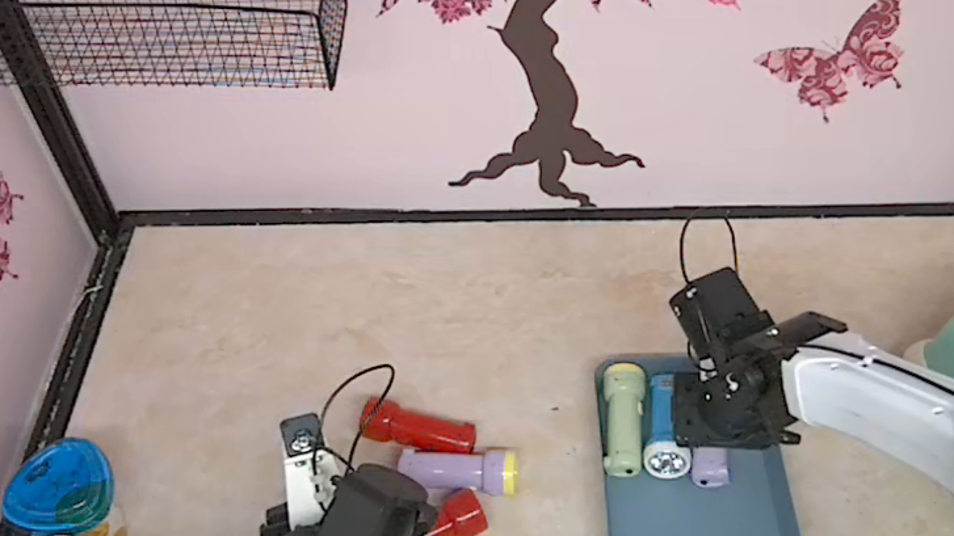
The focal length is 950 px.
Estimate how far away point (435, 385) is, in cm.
108.4
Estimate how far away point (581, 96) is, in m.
1.165
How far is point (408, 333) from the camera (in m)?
1.123
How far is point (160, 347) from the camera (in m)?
1.109
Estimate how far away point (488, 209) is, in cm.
126.6
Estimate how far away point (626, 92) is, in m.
1.164
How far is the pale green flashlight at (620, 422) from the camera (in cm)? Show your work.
Real size ≈ 12.4 cm
Opposite edges: (620, 364), (620, 480)
Size in the image = 480 − 364 = 116 px
Distance from the camera = focal length × real size / size in the image = 950 × 12.4 / 116 = 101.6 cm
